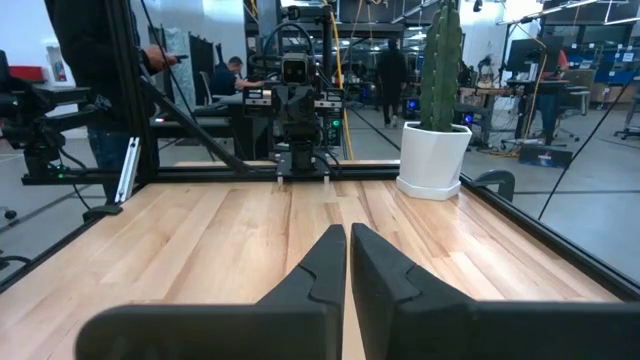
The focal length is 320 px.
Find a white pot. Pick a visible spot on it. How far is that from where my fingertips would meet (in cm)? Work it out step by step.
Where the fingertips would meet: at (349, 236), depth ≈ 10.9 cm
White pot: at (432, 154), depth ≈ 62.4 cm
Forward = object depth − fingertip depth = 62.4 − 10.9 = 51.5 cm
Right of the fingertips ≈ 21.2 cm
Down from the fingertips ≈ -7.1 cm
Distance = √(forward² + right² + down²) = √(51.5² + 21.2² + (-7.1)²) = 56.1 cm
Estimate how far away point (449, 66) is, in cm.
60.7
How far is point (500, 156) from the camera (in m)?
4.425
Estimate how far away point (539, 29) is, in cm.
493.8
